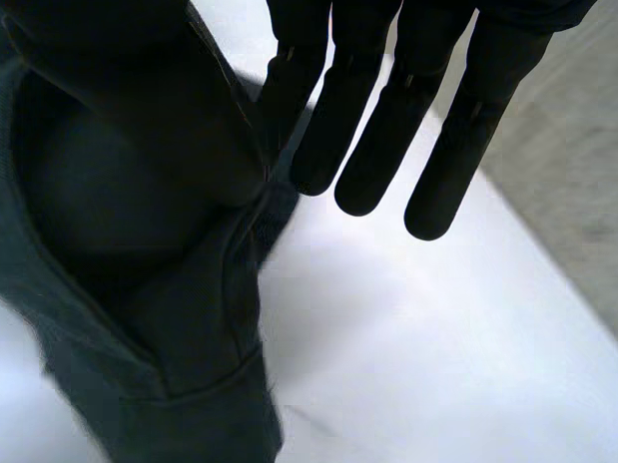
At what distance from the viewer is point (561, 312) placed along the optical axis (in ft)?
1.648

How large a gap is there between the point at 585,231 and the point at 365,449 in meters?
0.491

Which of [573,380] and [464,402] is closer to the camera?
[464,402]

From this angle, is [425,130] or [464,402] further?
[425,130]

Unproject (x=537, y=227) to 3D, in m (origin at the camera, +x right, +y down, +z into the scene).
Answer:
(0.349, -0.007, 0.598)

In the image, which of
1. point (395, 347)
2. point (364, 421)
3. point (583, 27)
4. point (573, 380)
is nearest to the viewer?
point (364, 421)

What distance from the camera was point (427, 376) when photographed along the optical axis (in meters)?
0.308

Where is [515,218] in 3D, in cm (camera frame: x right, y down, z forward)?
(32.5, -2.1, 61.8)

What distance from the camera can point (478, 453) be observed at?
0.288m

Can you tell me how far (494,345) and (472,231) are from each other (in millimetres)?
167

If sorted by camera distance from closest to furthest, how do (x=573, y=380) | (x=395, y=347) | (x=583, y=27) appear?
(x=395, y=347), (x=573, y=380), (x=583, y=27)

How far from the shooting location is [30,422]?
0.592 feet

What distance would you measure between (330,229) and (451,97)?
449 millimetres

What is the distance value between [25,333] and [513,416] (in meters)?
0.361

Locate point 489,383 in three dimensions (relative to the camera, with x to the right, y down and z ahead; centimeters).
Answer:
(15.7, 13.2, 34.2)

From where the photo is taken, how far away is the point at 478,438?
0.297m

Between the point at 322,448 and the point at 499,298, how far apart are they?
29.6cm

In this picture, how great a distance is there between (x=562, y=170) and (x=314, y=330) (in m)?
0.488

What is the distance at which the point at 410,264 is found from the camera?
38.5cm

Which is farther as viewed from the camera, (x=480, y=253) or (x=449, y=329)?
(x=480, y=253)

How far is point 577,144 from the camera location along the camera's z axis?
0.547 meters

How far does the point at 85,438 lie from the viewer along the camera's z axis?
0.609 feet

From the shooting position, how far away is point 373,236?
0.380 meters
